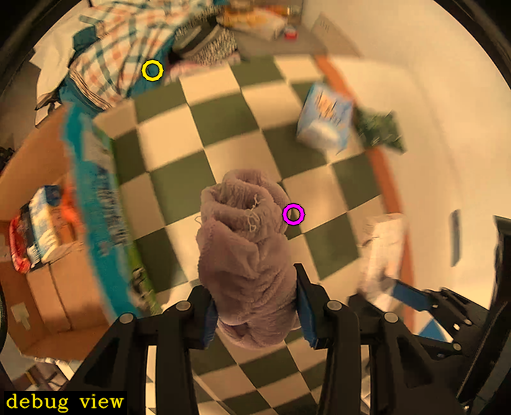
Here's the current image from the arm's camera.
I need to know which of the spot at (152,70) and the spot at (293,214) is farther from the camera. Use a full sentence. Comparing the spot at (152,70) with the spot at (293,214), the object at greater depth is the spot at (152,70).
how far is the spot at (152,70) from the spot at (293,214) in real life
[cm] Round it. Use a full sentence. In the real scene, the spot at (293,214) and the spot at (152,70) are separated by 72cm, point to point.
